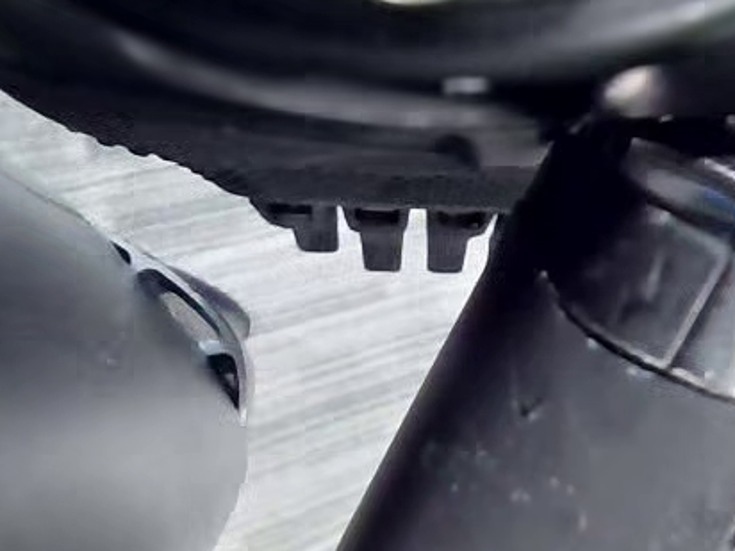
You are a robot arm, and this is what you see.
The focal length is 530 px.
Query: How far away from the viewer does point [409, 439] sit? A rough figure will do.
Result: 7 centimetres
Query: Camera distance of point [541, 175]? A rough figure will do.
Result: 7 centimetres
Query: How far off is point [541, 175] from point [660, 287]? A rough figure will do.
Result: 2 centimetres
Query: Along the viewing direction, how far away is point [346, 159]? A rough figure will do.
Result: 7 centimetres
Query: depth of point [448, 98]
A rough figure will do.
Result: 5 centimetres
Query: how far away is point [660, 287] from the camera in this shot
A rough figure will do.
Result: 6 centimetres
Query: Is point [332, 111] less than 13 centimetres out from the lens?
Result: yes
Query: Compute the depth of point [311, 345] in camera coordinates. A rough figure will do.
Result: 64 centimetres
